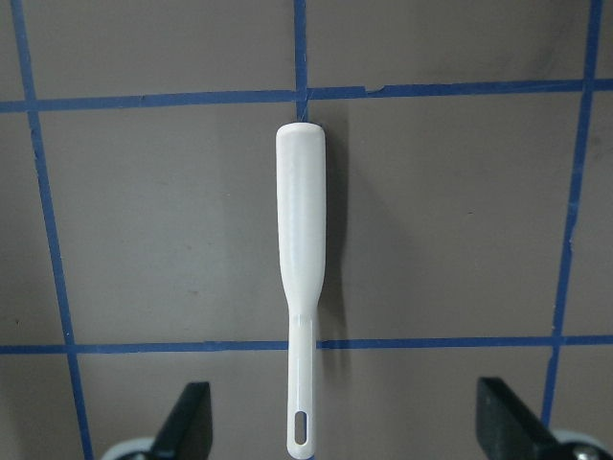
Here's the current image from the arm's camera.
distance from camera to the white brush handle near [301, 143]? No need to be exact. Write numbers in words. Thirty-four centimetres
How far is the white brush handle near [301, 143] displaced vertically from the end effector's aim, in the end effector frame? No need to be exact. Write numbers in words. Eleven centimetres up
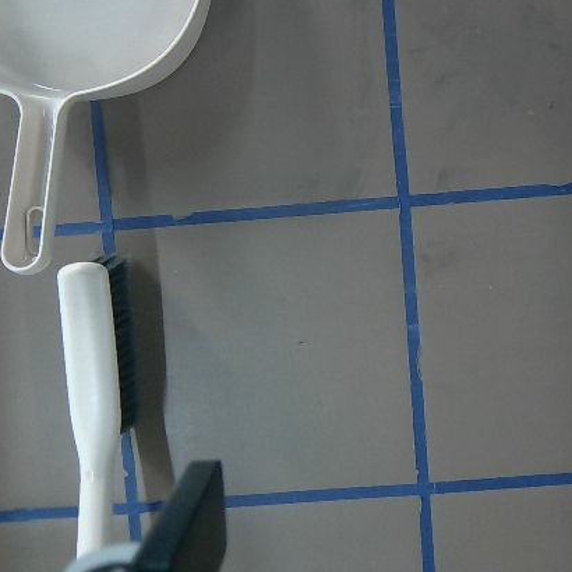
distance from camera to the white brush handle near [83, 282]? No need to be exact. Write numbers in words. Forty-eight centimetres
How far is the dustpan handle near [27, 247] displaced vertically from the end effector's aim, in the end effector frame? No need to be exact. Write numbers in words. Two centimetres up
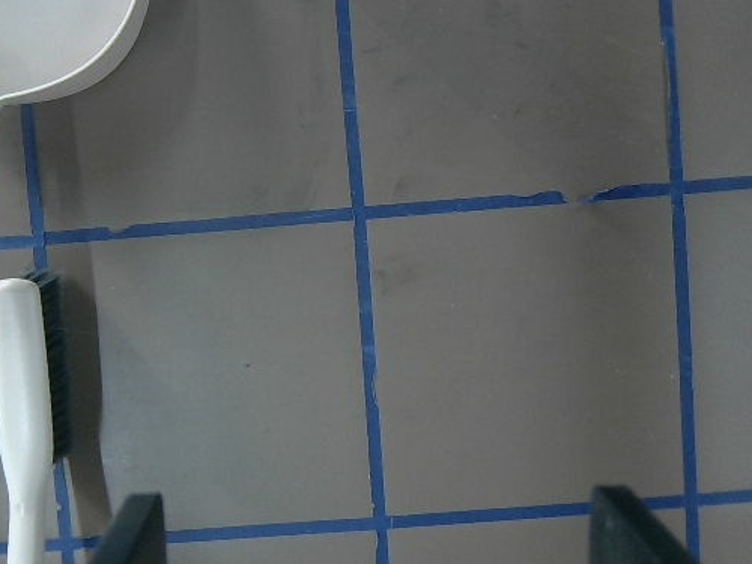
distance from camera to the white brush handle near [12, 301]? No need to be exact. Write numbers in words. Forty-eight centimetres
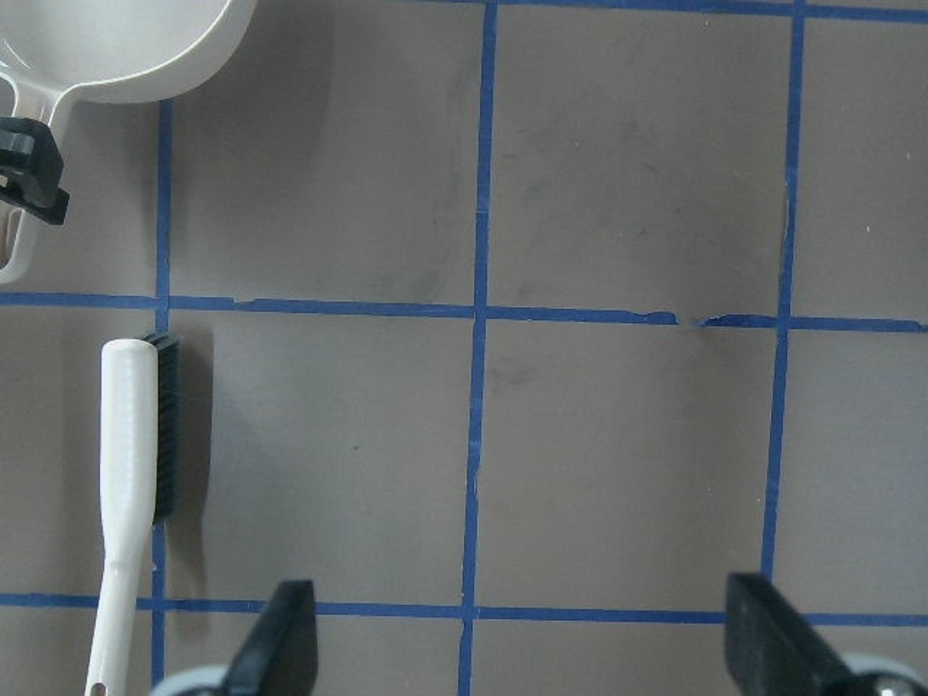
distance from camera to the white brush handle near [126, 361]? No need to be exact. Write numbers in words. Forty-six centimetres
